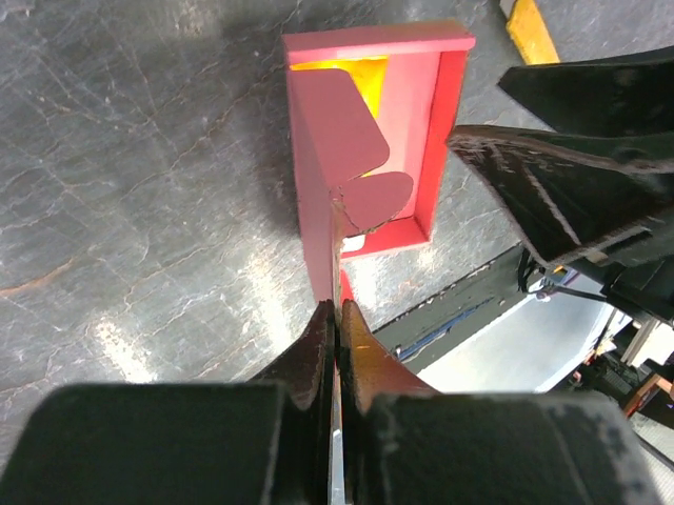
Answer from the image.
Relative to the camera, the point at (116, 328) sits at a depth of 23 centimetres.
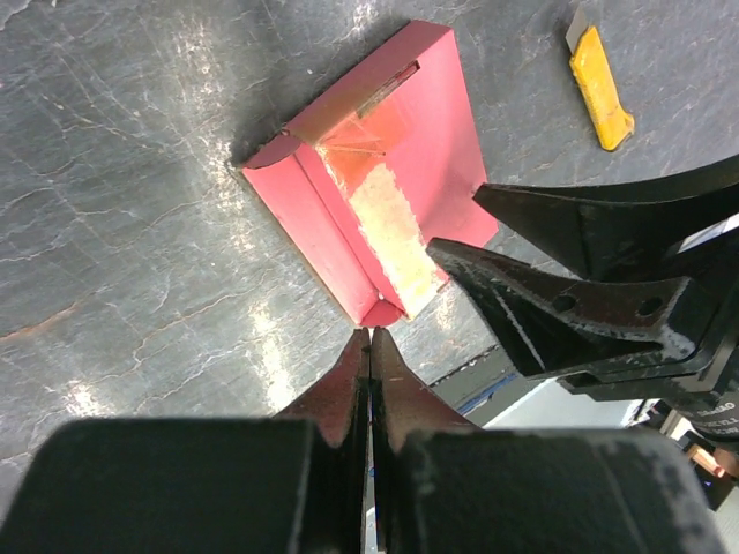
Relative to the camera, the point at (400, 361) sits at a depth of 11 centimetres.
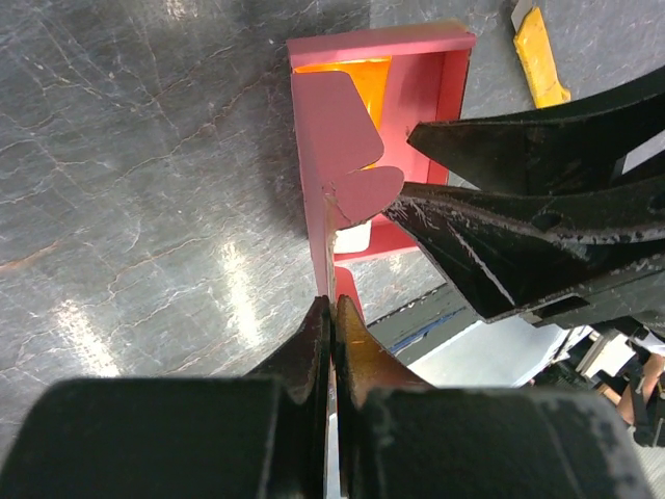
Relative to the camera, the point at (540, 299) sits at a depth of 15 centimetres.
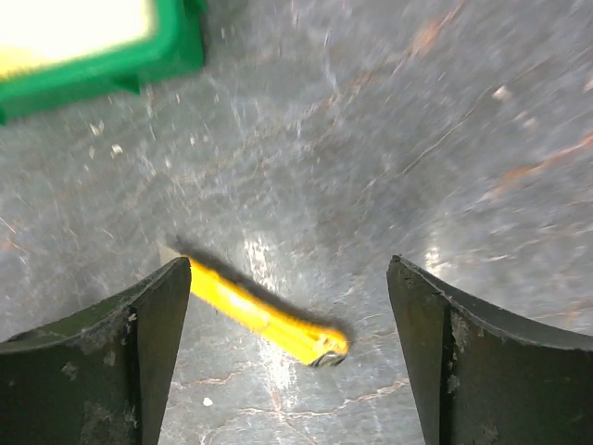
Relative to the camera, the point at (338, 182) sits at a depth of 24 centimetres.
